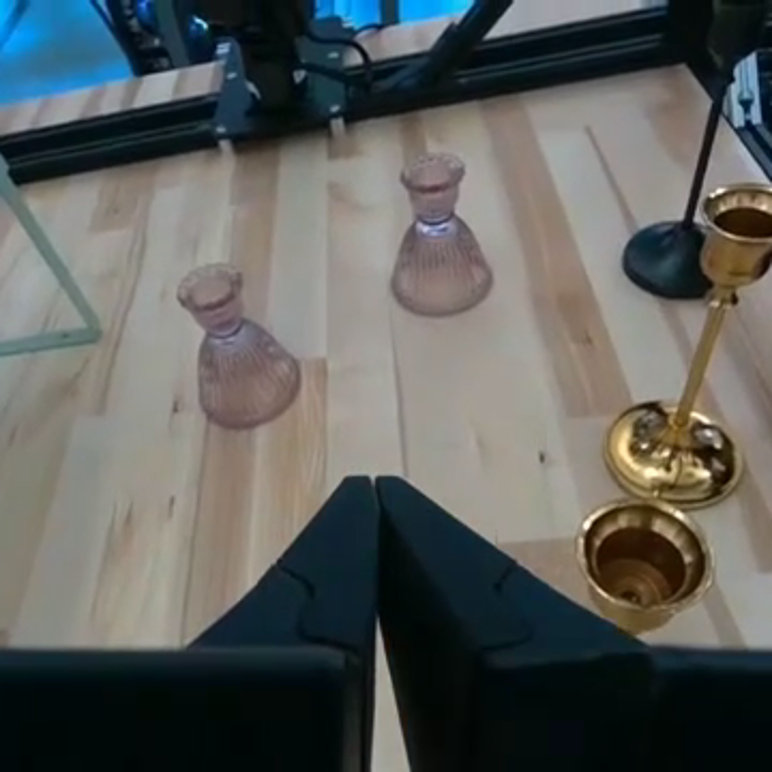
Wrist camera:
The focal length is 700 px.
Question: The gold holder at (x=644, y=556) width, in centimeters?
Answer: 3.2

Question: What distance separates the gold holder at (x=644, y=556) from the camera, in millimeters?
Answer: 194

